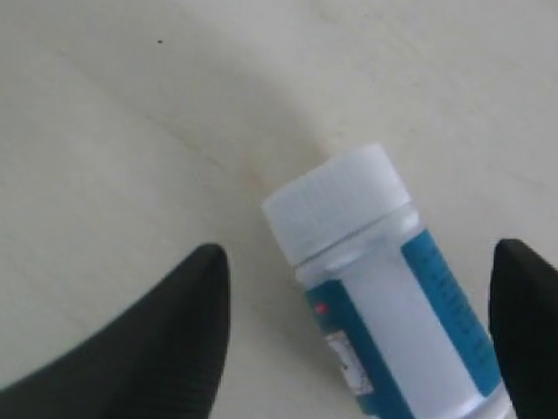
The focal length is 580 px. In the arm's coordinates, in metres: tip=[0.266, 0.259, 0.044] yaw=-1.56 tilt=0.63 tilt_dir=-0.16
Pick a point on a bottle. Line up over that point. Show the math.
Bottle: pixel (385, 304)
Where the gripper would land: (359, 281)
Gap right in the picture ≈ 0.006 m
Gap up in the picture ≈ -0.005 m
Picture right, in the arm's axes = (cos(yaw), sin(yaw)) = (cos(-1.56), sin(-1.56)) = (0.011, -1.000)
Picture up, in the arm's axes = (-sin(yaw), cos(yaw)) = (1.000, 0.011)
Move = gap right × picture right + gap up × picture up = 0.006 × (0.011, -1.000) + (-0.005) × (1.000, 0.011) = (-0.005, -0.006) m
New position = tip + move = (0.266, 0.259) + (-0.005, -0.006) = (0.261, 0.253) m
Length of the move = √((-0.005)² + (-0.006)²) = 0.008 m
Lined up already (within 0.02 m)? 0.008 < 0.02, so yes
